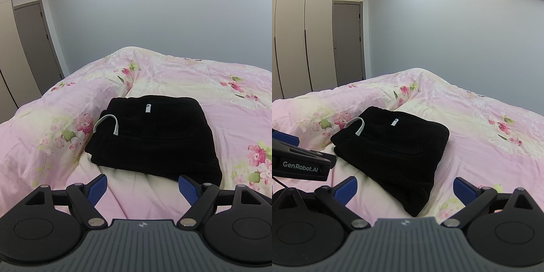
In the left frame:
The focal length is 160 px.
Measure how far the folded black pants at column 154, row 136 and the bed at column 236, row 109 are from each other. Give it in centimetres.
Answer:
36.3
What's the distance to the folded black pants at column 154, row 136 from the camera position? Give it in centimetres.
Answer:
38.8
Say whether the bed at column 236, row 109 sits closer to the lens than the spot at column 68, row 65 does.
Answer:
Yep.
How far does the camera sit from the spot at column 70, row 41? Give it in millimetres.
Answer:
2142
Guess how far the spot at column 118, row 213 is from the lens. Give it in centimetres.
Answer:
28.9
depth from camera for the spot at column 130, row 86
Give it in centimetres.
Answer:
72.3
